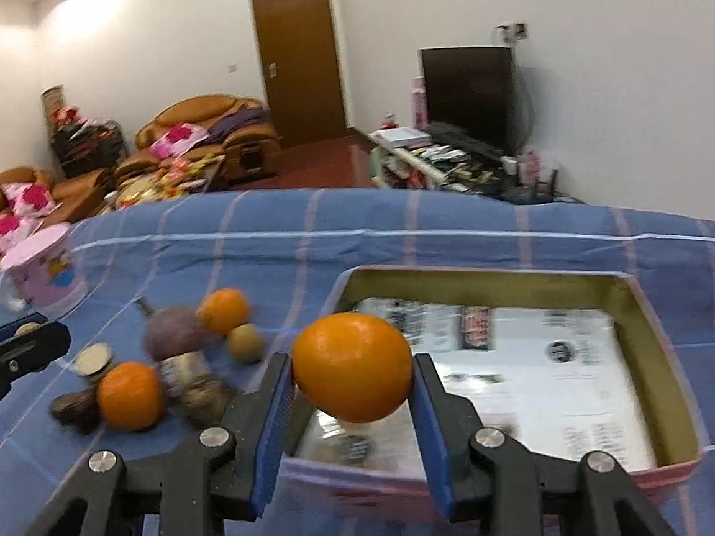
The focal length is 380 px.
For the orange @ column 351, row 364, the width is 35 mm.
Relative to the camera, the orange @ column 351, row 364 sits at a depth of 104 mm.
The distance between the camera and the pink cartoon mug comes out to 316 mm.
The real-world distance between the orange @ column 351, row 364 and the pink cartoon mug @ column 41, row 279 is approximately 396 mm.
